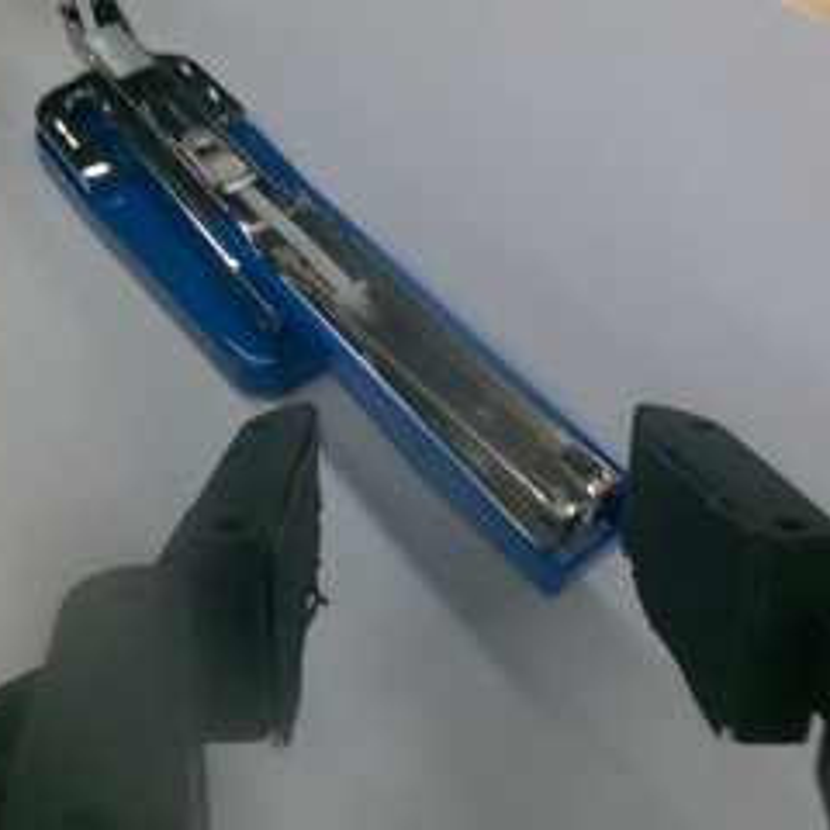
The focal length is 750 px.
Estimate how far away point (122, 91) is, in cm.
20.4
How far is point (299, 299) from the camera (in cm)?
16.0
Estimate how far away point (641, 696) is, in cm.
14.6
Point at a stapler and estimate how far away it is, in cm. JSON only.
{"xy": [288, 295], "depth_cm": 16.2}
